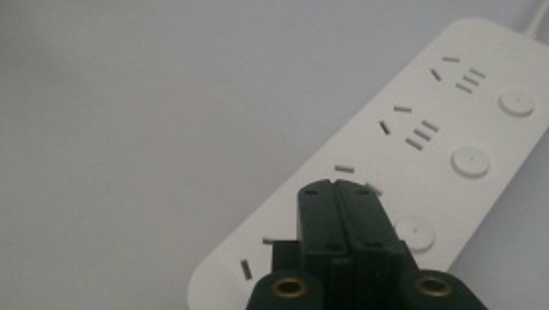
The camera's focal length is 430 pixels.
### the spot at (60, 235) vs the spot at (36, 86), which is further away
the spot at (36, 86)

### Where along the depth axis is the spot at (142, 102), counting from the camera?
241 mm

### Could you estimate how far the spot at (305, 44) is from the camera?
267 mm

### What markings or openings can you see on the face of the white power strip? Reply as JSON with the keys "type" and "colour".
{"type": "groups of short, narrow slots", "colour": "dark grey"}

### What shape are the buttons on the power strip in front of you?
Round, like discs

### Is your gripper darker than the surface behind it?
Yes, it's much darker.

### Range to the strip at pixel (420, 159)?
173 mm

